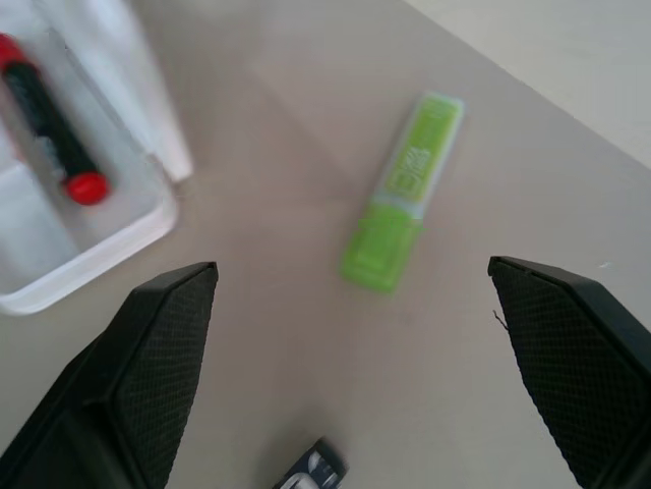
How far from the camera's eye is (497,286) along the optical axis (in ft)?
0.330

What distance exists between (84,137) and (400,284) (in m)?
0.178

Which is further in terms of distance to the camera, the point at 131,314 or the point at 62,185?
the point at 62,185

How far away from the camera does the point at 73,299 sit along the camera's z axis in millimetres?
172

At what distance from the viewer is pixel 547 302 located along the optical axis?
77 millimetres

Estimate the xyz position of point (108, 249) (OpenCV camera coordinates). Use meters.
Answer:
(-0.092, 0.002, 0.173)

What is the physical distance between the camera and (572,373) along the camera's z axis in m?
0.070

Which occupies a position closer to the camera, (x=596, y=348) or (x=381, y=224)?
(x=596, y=348)

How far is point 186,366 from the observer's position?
7.8 centimetres

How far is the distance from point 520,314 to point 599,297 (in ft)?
0.065

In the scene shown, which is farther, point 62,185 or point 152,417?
point 62,185

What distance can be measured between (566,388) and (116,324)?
0.260 feet

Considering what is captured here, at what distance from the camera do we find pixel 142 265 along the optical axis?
176 mm

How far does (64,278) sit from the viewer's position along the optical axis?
17.1 cm

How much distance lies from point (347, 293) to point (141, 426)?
0.120m

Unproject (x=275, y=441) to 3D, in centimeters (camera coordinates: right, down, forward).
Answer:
(-1.6, 6.9, 14.1)

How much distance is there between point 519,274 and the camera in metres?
0.090

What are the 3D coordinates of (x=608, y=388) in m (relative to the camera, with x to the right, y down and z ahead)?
(0.045, 0.022, 0.062)

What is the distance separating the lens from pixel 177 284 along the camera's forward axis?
0.079 meters

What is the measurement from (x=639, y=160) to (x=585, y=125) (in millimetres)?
32
